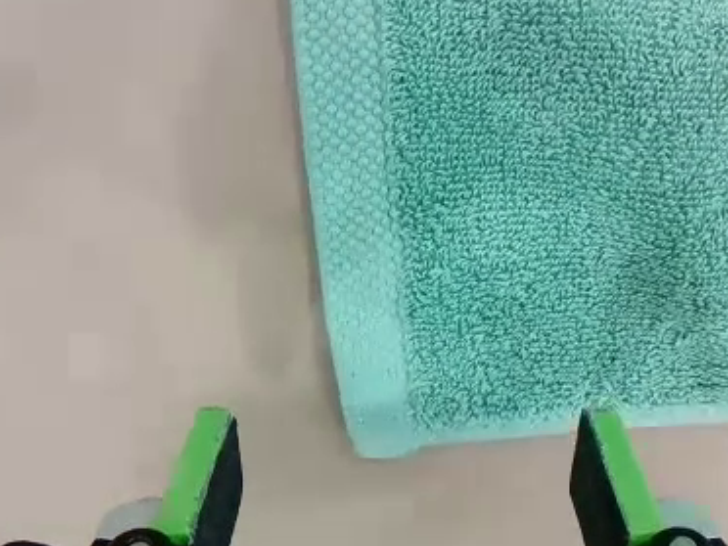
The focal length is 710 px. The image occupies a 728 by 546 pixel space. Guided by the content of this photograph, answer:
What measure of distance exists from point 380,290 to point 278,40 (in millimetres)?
58

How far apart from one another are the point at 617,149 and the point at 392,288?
0.186 feet

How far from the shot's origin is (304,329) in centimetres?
16.0

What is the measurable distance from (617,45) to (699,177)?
1.40 inches

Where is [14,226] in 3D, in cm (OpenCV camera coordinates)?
(-8.0, -1.0, 14.9)

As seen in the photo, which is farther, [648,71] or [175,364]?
[175,364]

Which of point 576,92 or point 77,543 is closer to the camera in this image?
point 576,92

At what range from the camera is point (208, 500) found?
4.40 inches

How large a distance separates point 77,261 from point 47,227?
0.01 m

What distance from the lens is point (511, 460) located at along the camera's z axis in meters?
0.18

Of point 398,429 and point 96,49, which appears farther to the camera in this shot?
point 398,429

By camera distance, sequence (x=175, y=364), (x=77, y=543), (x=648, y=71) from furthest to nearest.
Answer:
(x=77, y=543)
(x=175, y=364)
(x=648, y=71)

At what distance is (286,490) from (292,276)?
64 millimetres

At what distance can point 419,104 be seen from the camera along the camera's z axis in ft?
0.45

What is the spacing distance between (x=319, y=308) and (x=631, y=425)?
8.6 centimetres

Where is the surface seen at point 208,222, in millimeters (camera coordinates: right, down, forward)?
(-33, -11, 149)

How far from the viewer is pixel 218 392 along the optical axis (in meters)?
0.17

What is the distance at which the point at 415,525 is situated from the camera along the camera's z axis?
0.19 metres

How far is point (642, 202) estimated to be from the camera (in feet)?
0.47

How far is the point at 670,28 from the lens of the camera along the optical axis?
0.13 m

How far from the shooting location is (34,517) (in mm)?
191

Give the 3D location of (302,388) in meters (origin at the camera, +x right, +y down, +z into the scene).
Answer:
(-0.015, 0.028, 0.167)

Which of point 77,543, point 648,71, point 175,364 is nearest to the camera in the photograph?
point 648,71
